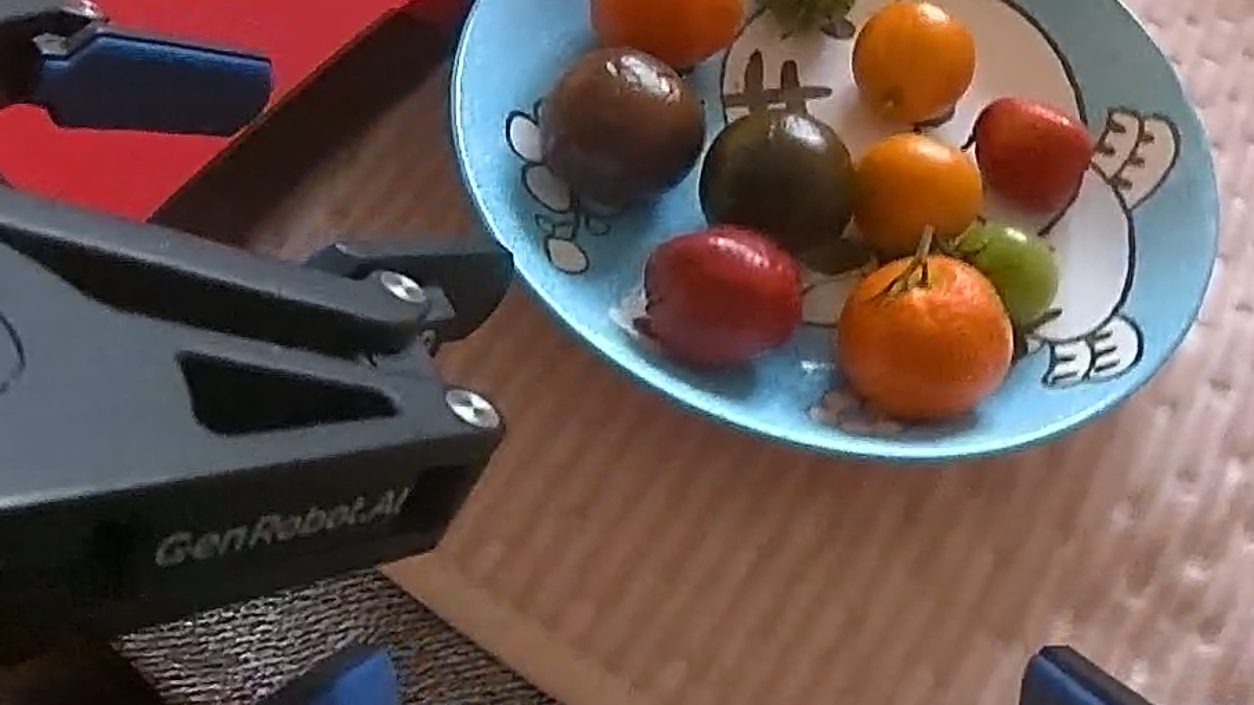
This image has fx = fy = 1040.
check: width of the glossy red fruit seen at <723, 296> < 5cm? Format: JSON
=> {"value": true}
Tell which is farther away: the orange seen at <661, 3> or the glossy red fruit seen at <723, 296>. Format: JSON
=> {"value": "orange"}
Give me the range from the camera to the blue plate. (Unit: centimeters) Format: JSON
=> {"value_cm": 26.2}
